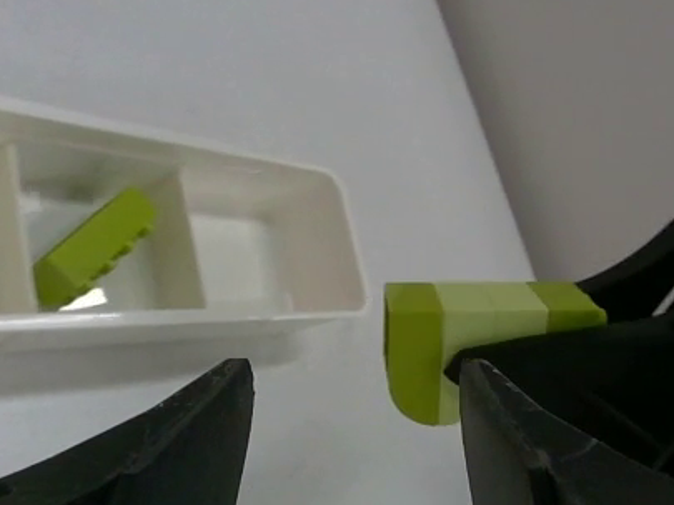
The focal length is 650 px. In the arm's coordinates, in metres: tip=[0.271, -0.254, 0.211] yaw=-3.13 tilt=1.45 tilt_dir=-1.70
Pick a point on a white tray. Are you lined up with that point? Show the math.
White tray: pixel (247, 254)
Spot straight below the gripper: (9, 499)
Error right in the picture ~ 0.101 m
Error up in the picture ~ 0.170 m
Picture right, in the arm's axes = (cos(yaw), sin(yaw)) = (cos(-3.13), sin(-3.13)) = (-1.000, -0.012)
Picture up, in the arm's axes = (-sin(yaw), cos(yaw)) = (0.012, -1.000)
Move = error right * picture right + error up * picture up = 0.101 * (-1.000, -0.012) + 0.170 * (0.012, -1.000) = (-0.099, -0.171) m
Goal = tip + move = (0.271, -0.254) + (-0.099, -0.171) = (0.172, -0.425) m
Distance to move = sqrt((-0.099)**2 + (-0.171)**2) = 0.198 m
Lined up (within 0.02 m)? 0.198 >= 0.02, so no
